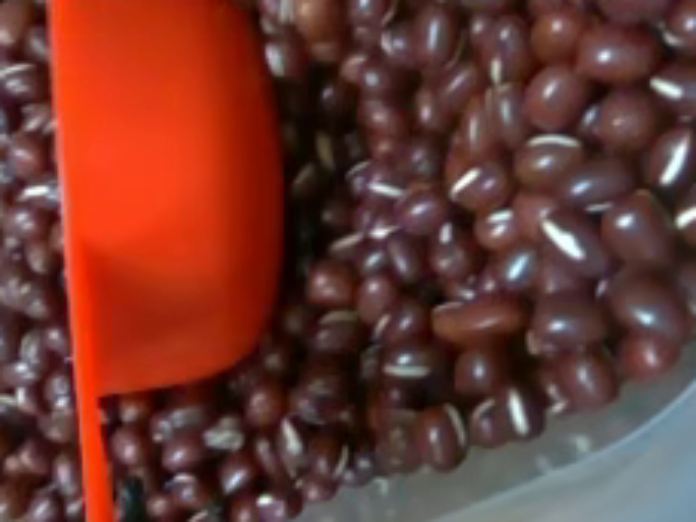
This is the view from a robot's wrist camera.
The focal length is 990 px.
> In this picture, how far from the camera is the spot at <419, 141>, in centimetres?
11.5cm
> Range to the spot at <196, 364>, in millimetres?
121mm
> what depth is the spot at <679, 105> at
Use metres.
0.101m
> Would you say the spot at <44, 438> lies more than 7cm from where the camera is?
yes
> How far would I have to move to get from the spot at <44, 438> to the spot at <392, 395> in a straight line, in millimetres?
56mm
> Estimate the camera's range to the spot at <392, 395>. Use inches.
4.6in
